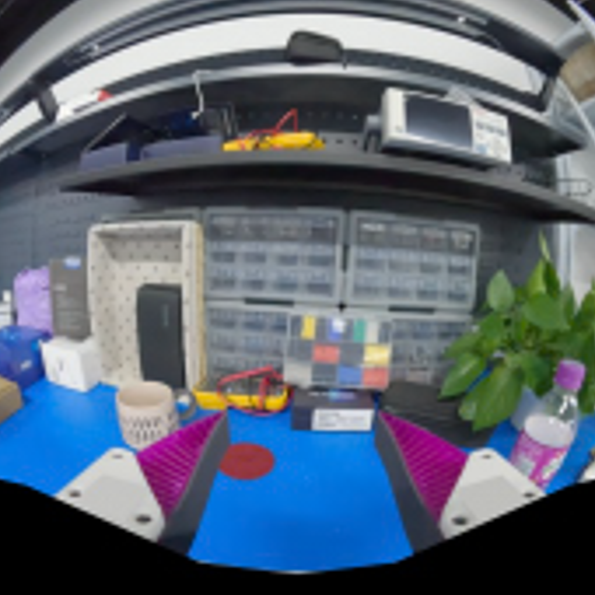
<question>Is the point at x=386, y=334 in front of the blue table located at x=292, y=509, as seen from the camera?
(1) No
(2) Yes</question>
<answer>(1)</answer>
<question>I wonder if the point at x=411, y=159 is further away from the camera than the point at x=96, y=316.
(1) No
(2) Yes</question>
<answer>(1)</answer>
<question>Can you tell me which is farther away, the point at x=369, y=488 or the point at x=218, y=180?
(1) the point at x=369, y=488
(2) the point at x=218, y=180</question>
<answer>(2)</answer>
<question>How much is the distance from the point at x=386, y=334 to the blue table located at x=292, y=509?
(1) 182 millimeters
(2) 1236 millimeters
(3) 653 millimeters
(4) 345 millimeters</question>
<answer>(4)</answer>
